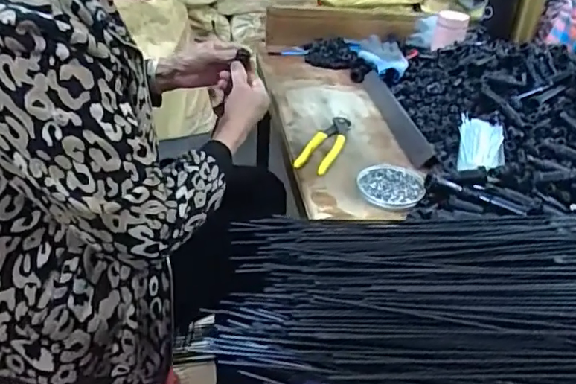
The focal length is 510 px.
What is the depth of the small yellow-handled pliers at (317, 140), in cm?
77.3
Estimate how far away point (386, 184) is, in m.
0.684
